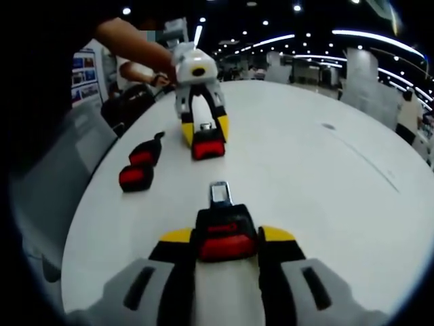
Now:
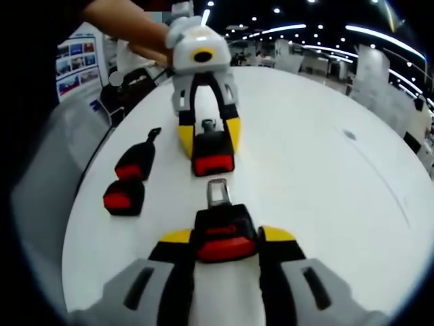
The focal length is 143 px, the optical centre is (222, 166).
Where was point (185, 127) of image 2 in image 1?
[186, 124]
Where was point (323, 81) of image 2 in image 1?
[315, 90]
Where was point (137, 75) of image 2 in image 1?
[137, 91]
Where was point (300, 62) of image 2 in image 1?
[290, 71]
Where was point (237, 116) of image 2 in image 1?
[225, 114]
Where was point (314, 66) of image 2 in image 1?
[306, 75]
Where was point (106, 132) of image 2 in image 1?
[113, 138]
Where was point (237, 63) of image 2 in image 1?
[231, 78]
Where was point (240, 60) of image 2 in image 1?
[233, 75]
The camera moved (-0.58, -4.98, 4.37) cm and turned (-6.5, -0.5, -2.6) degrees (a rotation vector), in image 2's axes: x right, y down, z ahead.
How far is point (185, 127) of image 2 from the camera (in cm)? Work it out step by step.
Same point in image 1: (186, 124)
Lens distortion: small
Corrected for the turn = (186, 124) rotated by (6.5, 0.5, 2.6) degrees = (188, 104)
Disparity in y = 104 - 127 = -23 px
Pixels from centre = 104 - 166 = -62 px
Depth = (focal length · move down - pixels from centre · move ahead) / disparity = (143 · (-4.98) - (-62) · 4.37) / (-23) = (-712.14 - (-270.94)) / (-23) = -441.2 / (-23) = 19.2 cm
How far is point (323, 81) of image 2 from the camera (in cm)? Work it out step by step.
Same point in image 1: (315, 90)
Lens distortion: too large to triangulate
Depth ≈ 359.8 cm
